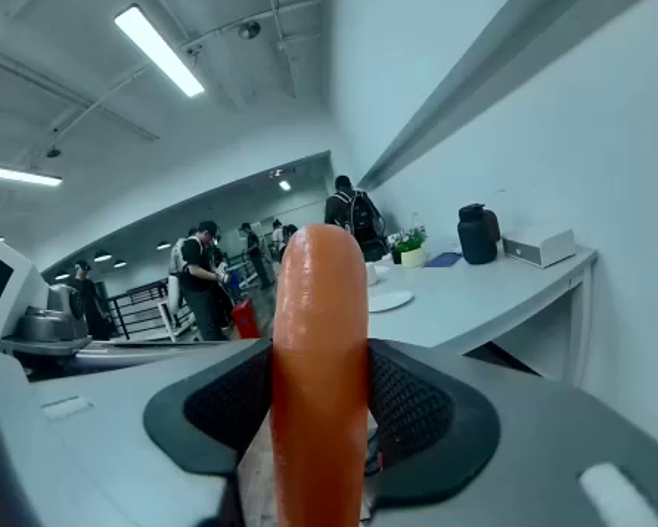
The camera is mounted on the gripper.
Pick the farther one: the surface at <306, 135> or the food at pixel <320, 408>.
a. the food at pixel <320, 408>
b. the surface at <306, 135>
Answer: b
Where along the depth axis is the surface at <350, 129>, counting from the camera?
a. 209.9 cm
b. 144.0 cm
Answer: a
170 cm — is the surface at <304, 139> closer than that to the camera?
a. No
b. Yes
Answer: a
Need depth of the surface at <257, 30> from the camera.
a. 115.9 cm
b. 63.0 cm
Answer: a
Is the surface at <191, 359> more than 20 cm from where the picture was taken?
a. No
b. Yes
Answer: a
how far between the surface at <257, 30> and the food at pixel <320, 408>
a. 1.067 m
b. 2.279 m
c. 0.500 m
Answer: b
